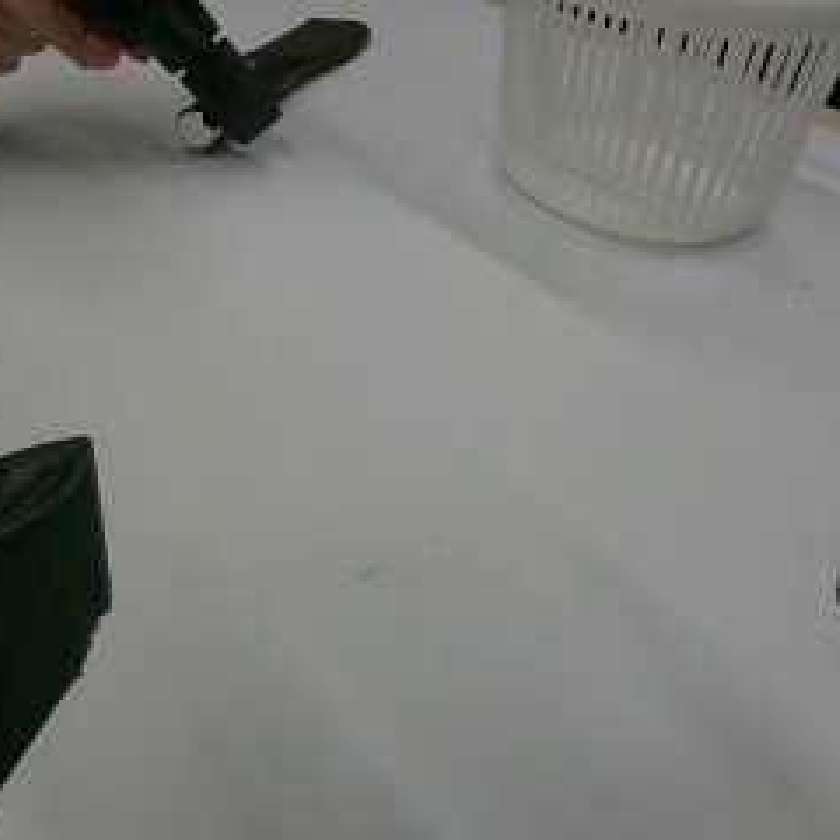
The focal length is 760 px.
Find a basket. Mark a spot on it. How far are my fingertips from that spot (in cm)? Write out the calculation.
Where the fingertips would meet: pixel (468, 463), depth ≈ 11.2 cm
Basket: pixel (663, 92), depth ≈ 27.2 cm
Forward = object depth − fingertip depth = 27.2 − 11.2 = 16.0 cm
Right of the fingertips ≈ 8.3 cm
Down from the fingertips ≈ -12.4 cm
Total distance = √(forward² + right² + down²) = √(16.0² + 8.3² + (-12.4)²) = 21.9 cm
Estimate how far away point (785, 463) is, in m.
0.223
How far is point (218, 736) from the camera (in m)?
0.155
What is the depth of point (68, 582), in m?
0.077
